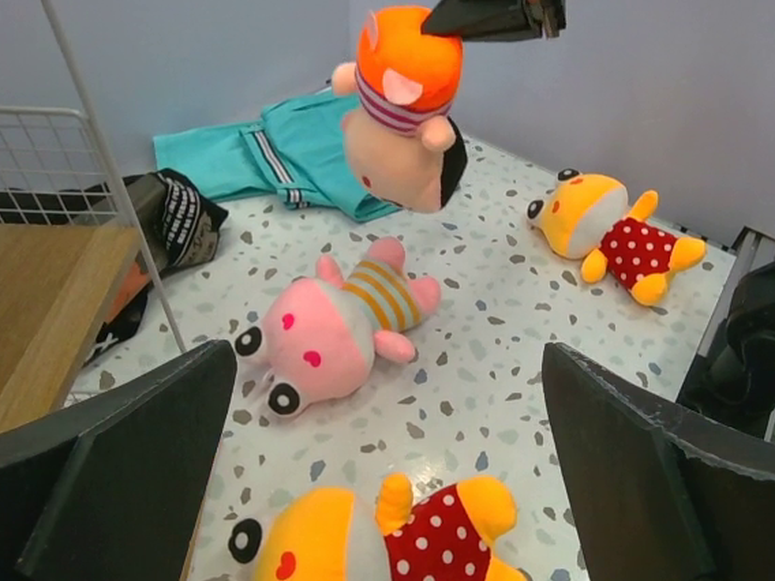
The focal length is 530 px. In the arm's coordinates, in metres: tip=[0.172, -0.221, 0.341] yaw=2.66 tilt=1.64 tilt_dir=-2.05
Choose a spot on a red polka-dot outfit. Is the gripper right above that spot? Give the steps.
Red polka-dot outfit: pixel (440, 551)
Where the gripper would land: below the image
Error right in the image ≈ 0.042 m
Error up in the image ≈ 0.033 m
Image right, in the arm's axes = (cos(yaw), sin(yaw)) = (cos(2.66), sin(2.66)) = (-0.886, 0.463)
Image up, in the arm's axes = (-sin(yaw), cos(yaw)) = (-0.463, -0.886)
Move = error right × image right + error up × image up = 0.042 × (-0.886, 0.463) + 0.033 × (-0.463, -0.886) = (-0.052, -0.010) m
Goal = tip + move = (0.172, -0.221) + (-0.052, -0.010) = (0.120, -0.231) m
Distance to move = √((-0.052)² + (-0.010)²) = 0.053 m
Lined up (within 0.02 m)? 0.053 ≥ 0.02, so no
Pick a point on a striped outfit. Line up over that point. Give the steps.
Striped outfit: pixel (375, 282)
Where the gripper would land: below the image
Error right in the image ≈ -0.012 m
Error up in the image ≈ 0.279 m
Image right, in the arm's axes = (cos(yaw), sin(yaw)) = (cos(2.66), sin(2.66)) = (-0.886, 0.463)
Image up, in the arm's axes = (-sin(yaw), cos(yaw)) = (-0.463, -0.886)
Move = error right × image right + error up × image up = -0.012 × (-0.886, 0.463) + 0.279 × (-0.463, -0.886) = (-0.119, -0.253) m
Goal = tip + move = (0.172, -0.221) + (-0.119, -0.253) = (0.053, -0.474) m
Distance to move = √((-0.119)² + (-0.253)²) = 0.280 m
Lined up to begin with (within 0.02 m)? 0.280 ≥ 0.02, so no
